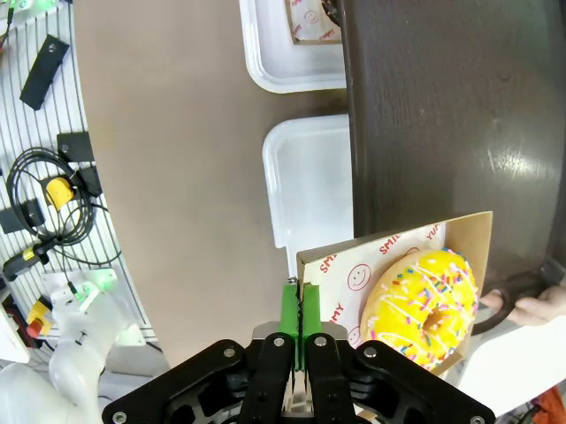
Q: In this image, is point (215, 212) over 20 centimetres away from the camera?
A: yes
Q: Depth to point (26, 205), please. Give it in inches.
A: 21.8 inches
